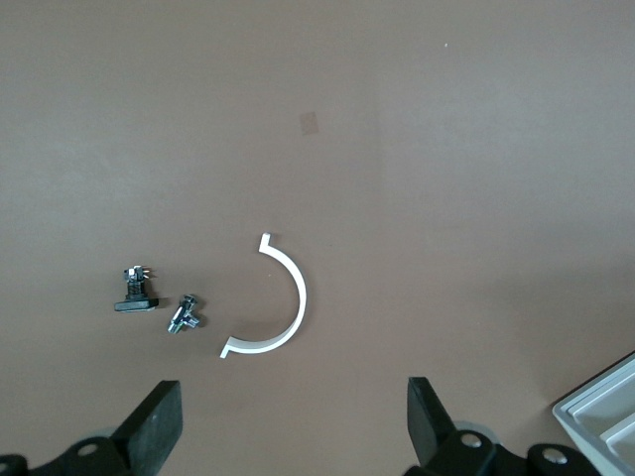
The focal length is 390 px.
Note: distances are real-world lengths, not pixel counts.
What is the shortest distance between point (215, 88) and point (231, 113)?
1.58 inches

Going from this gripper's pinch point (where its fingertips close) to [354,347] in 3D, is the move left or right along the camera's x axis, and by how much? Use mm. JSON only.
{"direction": "right", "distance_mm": 62}

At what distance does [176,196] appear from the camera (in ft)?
1.82

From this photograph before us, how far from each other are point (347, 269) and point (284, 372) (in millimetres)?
187

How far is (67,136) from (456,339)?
643 mm

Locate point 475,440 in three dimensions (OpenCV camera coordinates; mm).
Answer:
(42, 54, 103)

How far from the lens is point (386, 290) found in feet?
1.87

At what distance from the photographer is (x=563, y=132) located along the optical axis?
539 millimetres

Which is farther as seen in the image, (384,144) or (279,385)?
(279,385)

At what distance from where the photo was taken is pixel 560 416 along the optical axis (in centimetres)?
56.8

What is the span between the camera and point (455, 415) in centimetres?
59.5

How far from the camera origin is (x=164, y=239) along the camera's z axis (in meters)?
0.56

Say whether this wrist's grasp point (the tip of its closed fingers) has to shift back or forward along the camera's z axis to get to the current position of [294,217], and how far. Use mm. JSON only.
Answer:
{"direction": "forward", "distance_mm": 394}

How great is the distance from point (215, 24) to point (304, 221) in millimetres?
297

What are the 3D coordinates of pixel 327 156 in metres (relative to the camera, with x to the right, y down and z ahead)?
(0.010, -0.122, 0.546)

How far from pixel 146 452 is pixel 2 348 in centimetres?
64.3

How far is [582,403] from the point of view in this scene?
56.6 centimetres

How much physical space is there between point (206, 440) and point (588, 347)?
608mm

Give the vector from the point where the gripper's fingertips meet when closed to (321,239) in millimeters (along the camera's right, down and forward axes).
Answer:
(12, -66, 397)

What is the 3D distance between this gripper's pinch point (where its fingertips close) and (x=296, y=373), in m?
0.45

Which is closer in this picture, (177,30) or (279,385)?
(177,30)

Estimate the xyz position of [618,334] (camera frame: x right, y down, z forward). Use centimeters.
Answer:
(45.0, 14.0, 57.6)

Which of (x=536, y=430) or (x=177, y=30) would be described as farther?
(x=536, y=430)

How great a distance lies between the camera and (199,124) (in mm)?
542

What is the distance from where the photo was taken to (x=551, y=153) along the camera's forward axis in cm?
54.3
